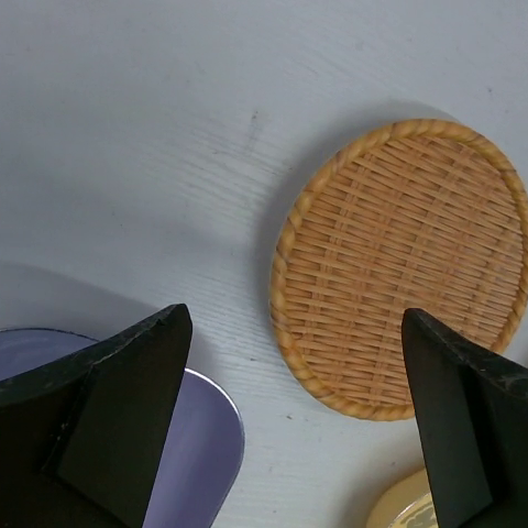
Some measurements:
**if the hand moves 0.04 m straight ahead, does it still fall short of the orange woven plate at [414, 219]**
yes

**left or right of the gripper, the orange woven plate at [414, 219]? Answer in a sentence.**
In the photo, the orange woven plate at [414, 219] is found to the right of the gripper.

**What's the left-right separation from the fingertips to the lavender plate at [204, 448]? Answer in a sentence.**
To be in line with the lavender plate at [204, 448], the fingertips should slide 5.3 cm to the left.

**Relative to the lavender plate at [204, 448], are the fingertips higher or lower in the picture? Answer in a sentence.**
The fingertips are higher in the picture.

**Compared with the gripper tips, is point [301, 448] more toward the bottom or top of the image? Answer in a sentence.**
Point [301, 448] is nearer the bottom of the image than the gripper tips.

